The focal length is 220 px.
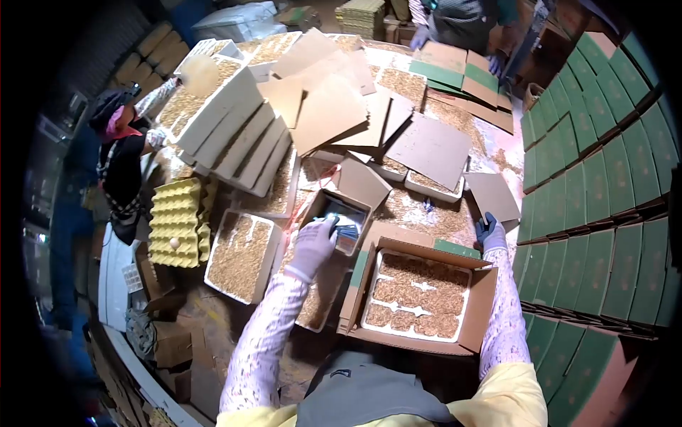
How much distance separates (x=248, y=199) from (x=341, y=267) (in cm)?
38.5

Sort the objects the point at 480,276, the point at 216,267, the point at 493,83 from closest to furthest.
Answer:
the point at 480,276 < the point at 216,267 < the point at 493,83

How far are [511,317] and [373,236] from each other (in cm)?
39.9

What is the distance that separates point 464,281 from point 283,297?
407mm

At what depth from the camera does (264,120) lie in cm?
52.8

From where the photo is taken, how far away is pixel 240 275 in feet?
1.705

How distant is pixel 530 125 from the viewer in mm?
699

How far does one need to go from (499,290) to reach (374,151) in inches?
19.31

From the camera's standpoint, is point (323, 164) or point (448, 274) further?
point (323, 164)

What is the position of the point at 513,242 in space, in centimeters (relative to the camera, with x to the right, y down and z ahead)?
(59.6, 9.7, 67.2)

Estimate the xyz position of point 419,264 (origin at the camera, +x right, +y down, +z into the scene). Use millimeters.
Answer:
(140, 108, 472)

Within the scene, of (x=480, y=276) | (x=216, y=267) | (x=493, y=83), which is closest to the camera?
(x=480, y=276)

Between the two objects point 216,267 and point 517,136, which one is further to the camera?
point 517,136

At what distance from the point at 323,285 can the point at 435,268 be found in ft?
0.983

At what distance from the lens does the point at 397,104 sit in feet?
2.120

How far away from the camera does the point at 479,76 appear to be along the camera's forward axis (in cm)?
73.3

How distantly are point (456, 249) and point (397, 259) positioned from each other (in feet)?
0.713

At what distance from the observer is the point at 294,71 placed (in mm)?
630

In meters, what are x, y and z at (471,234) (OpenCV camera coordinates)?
(0.393, 0.059, 0.679)

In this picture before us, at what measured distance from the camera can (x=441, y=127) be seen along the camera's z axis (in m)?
0.656

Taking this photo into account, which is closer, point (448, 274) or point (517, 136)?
point (448, 274)

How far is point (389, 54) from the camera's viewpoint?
2.861 ft

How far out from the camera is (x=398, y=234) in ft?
1.935
